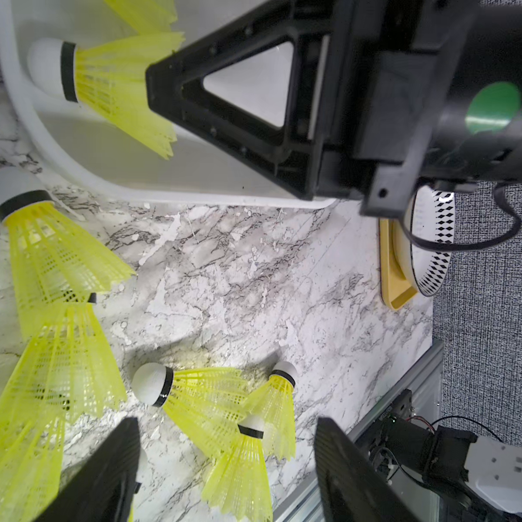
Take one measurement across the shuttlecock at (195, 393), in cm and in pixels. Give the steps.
Real size ≈ 5.0 cm
Endpoints: (173, 421), (217, 368)
Size in the image = √((217 - 173)² + (421 - 368)²) = 69 px
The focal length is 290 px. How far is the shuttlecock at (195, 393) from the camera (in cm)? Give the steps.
Distance = focal length · real size / size in the image = 290 · 5.0 / 69 = 21.0 cm
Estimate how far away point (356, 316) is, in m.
0.418
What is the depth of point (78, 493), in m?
0.063
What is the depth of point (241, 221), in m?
0.266
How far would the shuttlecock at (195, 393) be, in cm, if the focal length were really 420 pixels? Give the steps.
Distance = focal length · real size / size in the image = 420 · 5.0 / 69 = 30.4 cm
